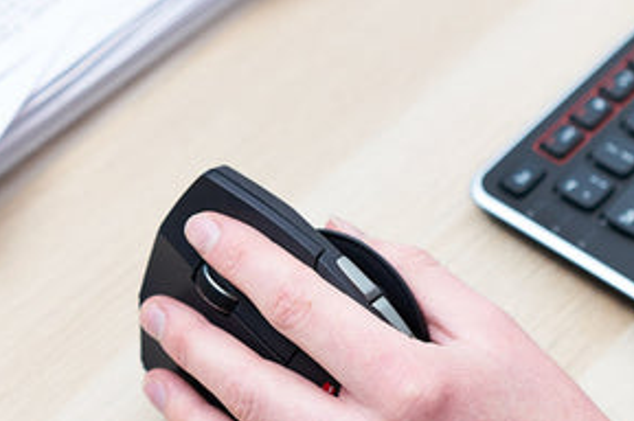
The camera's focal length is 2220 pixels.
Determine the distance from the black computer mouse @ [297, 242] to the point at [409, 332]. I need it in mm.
Best guess: 47 millimetres.
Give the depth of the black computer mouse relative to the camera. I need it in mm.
Its depth is about 701 millimetres.
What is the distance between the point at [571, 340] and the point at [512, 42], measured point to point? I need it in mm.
Straight line: 137 millimetres.
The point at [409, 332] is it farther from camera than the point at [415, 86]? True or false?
false
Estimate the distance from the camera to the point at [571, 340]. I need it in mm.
Roughly 766 millimetres.
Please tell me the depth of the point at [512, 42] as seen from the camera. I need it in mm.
That's 839 millimetres.
